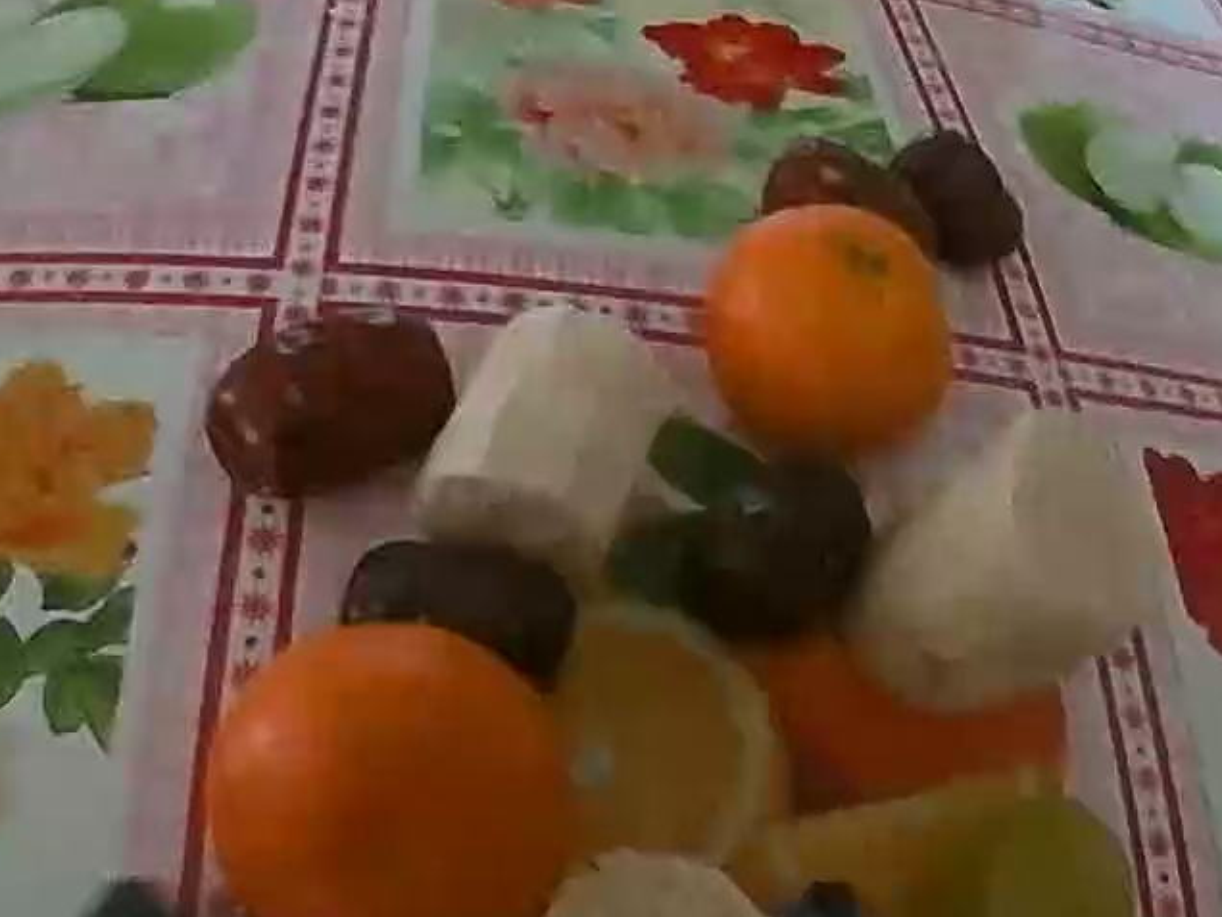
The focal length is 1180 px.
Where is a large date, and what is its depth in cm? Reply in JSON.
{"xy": [331, 402], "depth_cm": 13.7}
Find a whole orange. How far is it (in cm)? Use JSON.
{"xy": [389, 802], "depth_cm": 10.3}
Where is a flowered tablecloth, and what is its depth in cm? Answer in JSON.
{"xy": [33, 235], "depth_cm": 17.0}
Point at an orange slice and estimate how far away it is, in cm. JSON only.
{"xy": [663, 744], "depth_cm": 14.0}
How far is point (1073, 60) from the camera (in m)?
0.23
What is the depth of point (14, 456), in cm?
15.0
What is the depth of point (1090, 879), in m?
0.12
